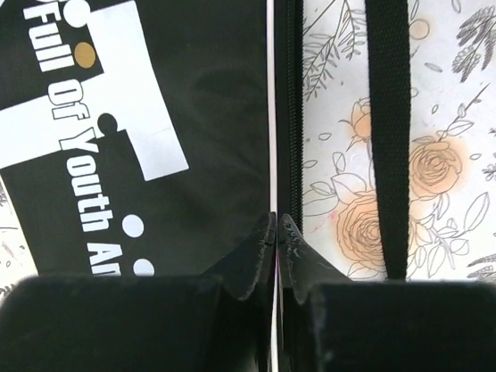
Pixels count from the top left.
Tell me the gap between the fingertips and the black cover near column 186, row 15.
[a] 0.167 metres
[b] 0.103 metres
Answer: b
